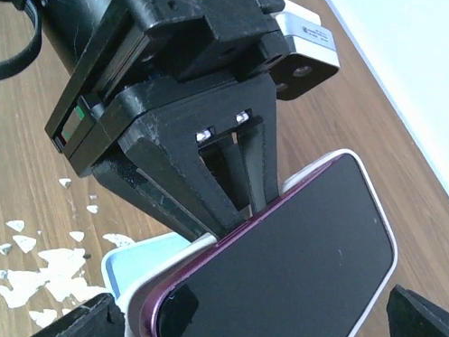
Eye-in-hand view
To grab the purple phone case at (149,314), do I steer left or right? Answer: Easy: left.
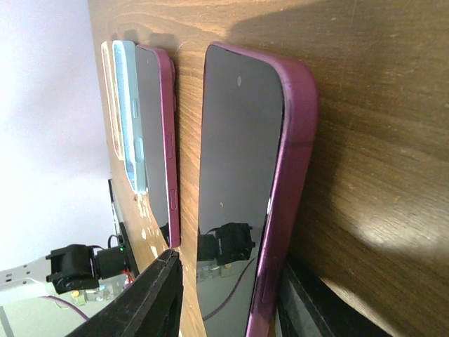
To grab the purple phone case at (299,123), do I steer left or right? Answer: Easy: right.
